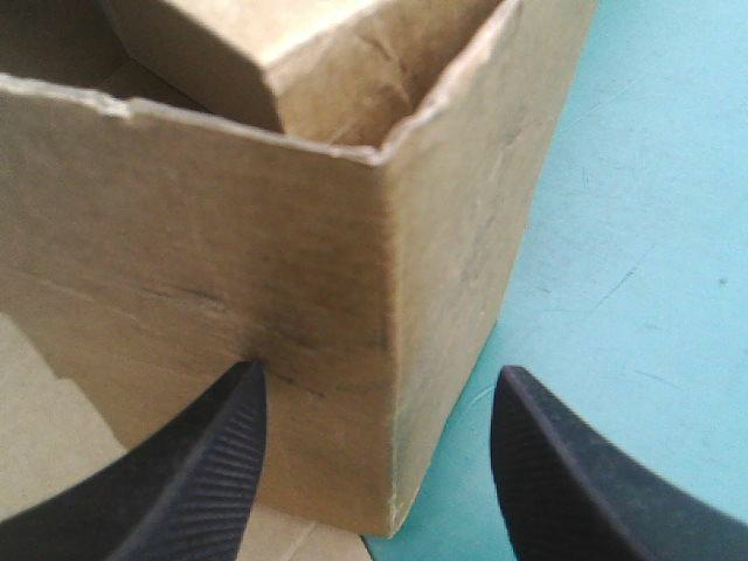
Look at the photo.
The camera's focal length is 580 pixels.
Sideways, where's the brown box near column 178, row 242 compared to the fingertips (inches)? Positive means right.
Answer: -1.4
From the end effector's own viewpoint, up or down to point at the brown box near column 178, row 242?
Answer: up
